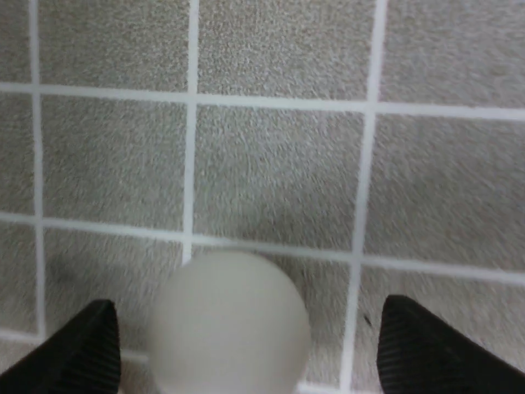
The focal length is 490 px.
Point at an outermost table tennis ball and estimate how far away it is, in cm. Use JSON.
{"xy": [228, 323], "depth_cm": 10.8}
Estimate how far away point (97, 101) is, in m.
0.144
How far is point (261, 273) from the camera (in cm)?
11.0
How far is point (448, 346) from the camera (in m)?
0.089
